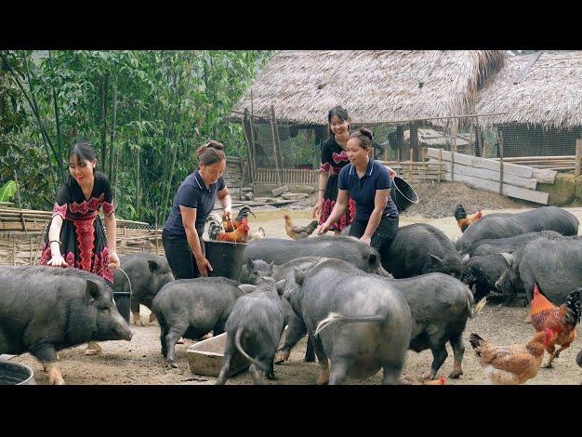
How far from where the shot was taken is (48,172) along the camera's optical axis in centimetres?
1465

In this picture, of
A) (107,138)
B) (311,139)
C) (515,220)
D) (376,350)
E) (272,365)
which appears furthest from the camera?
(311,139)

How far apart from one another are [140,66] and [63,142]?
178cm

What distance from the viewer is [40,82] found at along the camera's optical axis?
40.6ft

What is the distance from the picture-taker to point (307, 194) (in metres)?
20.9

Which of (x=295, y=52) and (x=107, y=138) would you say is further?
(x=295, y=52)

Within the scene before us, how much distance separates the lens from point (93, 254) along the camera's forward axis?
19.7 feet

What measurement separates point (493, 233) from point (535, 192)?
30.1 ft

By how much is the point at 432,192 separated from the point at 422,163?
908 millimetres

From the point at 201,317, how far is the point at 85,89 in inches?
287

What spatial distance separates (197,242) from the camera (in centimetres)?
627

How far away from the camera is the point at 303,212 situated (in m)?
19.0

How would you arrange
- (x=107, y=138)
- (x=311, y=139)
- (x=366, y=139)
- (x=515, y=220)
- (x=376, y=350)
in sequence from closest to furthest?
1. (x=376, y=350)
2. (x=366, y=139)
3. (x=515, y=220)
4. (x=107, y=138)
5. (x=311, y=139)

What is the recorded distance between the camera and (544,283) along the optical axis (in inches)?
276

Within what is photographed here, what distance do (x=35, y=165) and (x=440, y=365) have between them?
9553mm

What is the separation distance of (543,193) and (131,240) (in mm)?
10653

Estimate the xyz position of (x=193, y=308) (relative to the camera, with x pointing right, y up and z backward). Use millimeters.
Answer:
(-714, -659, -5951)

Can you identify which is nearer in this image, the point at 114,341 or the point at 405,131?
the point at 114,341

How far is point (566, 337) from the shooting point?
219 inches

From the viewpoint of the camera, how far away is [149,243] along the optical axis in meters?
10.5

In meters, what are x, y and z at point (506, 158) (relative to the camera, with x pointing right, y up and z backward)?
(5.05, 1.41, -18.98)

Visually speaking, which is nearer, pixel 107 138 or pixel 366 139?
pixel 366 139

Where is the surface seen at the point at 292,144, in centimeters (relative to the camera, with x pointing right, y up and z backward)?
(4, 215, -2359)
